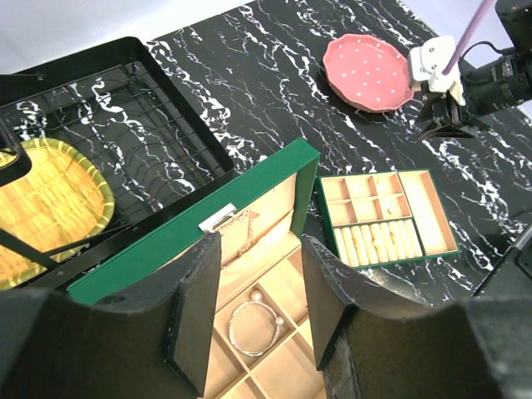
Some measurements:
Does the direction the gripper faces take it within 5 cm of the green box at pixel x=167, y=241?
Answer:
No
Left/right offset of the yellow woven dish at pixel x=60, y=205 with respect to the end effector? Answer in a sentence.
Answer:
For the fingers to line up with the yellow woven dish, the hand should shift 27.2 cm left.
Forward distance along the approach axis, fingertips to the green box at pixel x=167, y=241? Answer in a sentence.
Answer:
Only counting the approach direction, the green box at pixel x=167, y=241 is forward of the fingertip plane by 5.5 cm.
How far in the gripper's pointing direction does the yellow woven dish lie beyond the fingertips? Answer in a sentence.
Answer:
For the fingertips to be even with the yellow woven dish, the arm must advance 18.7 cm.
